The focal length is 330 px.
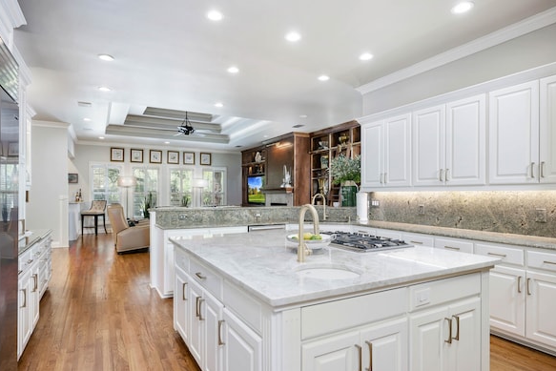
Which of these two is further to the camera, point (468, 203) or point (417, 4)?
point (468, 203)

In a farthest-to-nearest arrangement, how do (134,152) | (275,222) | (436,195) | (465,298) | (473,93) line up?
(134,152) > (275,222) > (436,195) > (473,93) > (465,298)

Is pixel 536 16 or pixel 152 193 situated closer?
pixel 536 16

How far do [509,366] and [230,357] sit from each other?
207 cm

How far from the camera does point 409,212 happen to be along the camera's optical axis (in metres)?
4.24

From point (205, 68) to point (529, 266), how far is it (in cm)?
369

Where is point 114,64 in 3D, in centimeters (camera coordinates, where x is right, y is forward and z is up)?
(-185, 369, 137)

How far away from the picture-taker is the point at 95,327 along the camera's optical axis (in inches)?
120

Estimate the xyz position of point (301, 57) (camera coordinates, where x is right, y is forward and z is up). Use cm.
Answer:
(25, 352, 138)

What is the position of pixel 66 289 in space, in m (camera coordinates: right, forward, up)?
(-2.74, 4.18, -1.34)

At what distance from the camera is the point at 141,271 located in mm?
5153

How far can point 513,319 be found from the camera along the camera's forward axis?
8.61 ft

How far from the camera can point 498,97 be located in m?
3.01

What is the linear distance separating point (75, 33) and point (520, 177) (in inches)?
164

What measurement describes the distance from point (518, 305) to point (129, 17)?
393cm

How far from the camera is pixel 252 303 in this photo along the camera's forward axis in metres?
1.41

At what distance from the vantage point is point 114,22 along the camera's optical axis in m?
2.78

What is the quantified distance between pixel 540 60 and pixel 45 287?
560 centimetres

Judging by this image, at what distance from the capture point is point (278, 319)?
125 cm

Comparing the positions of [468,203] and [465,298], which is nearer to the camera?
[465,298]

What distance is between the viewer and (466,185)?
327 cm

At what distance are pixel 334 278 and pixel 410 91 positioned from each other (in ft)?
10.1

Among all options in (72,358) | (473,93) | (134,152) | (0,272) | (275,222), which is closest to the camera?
(0,272)
